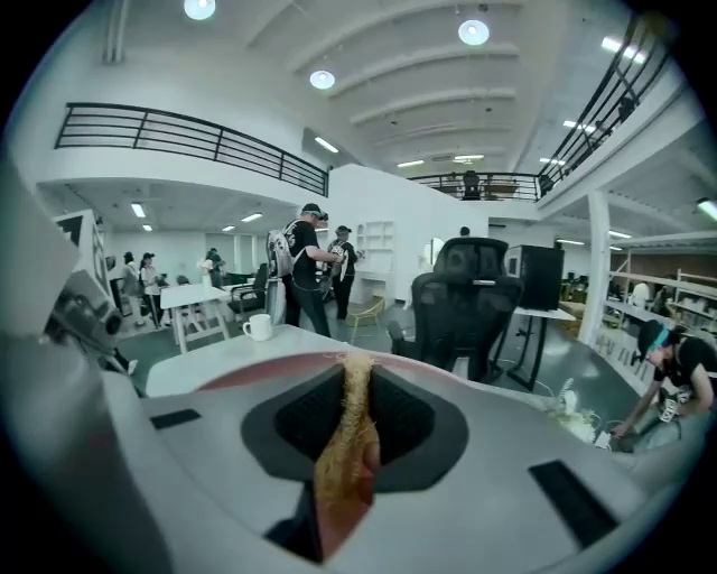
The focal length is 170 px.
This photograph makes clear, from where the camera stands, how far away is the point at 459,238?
576 mm

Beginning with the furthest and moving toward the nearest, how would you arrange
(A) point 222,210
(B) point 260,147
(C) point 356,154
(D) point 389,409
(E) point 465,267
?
(C) point 356,154 > (A) point 222,210 > (B) point 260,147 > (E) point 465,267 > (D) point 389,409

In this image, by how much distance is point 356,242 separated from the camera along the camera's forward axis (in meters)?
3.905

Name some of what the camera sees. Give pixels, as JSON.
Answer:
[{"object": "sponge", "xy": [348, 450]}]

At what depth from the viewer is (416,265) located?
3357 millimetres

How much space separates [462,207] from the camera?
2860 mm

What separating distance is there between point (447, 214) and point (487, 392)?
3408 millimetres

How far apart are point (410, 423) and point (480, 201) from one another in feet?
16.983

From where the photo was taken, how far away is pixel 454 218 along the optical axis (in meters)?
2.940

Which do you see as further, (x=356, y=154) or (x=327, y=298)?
(x=356, y=154)

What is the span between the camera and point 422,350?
0.741 metres

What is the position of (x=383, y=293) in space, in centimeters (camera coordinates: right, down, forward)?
(53.5, 25.2, 359.5)

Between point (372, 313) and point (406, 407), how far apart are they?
1845mm

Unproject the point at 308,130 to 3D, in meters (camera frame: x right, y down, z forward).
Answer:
(-1.412, -4.245, 3.696)

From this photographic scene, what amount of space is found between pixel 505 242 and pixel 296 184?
431.4 centimetres

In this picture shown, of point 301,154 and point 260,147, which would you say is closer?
point 260,147

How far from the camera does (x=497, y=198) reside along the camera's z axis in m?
3.437

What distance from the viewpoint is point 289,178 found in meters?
3.479
